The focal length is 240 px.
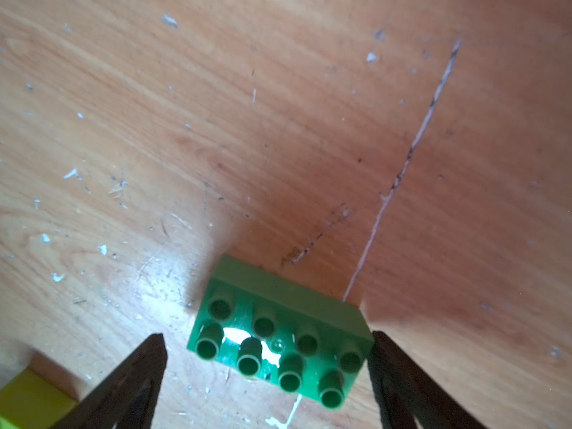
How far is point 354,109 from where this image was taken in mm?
91

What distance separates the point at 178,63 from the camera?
86mm

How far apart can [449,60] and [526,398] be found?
14.0 centimetres

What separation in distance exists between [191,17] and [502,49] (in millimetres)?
109

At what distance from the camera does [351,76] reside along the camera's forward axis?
88 mm

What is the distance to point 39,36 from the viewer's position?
0.272ft

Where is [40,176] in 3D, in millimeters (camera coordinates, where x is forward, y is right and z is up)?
(94, -105, 15)

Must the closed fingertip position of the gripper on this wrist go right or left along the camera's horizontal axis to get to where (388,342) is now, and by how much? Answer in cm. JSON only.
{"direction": "right", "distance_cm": 4.4}

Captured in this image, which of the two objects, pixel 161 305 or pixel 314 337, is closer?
pixel 314 337

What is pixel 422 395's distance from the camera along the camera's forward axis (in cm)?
7.2

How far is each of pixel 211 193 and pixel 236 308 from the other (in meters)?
0.043

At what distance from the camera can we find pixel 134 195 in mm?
96

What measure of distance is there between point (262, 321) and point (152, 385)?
45 millimetres

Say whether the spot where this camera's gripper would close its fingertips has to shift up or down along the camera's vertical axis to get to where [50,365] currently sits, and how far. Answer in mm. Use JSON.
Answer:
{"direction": "down", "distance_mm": 23}

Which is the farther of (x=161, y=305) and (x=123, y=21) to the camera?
(x=161, y=305)

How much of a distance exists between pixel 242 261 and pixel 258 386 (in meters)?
0.060

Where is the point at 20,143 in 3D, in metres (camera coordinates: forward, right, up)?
(0.091, -0.111, 0.028)

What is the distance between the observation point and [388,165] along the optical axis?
95 millimetres

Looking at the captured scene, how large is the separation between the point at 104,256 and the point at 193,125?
0.224 ft

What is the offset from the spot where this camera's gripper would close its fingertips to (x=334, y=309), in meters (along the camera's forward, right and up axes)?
(0.003, 0.026, 0.013)

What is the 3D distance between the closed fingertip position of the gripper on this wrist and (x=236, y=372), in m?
0.033

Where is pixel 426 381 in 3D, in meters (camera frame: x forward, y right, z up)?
(0.075, 0.041, -0.046)

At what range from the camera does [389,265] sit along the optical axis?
0.342ft

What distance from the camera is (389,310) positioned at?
109 mm
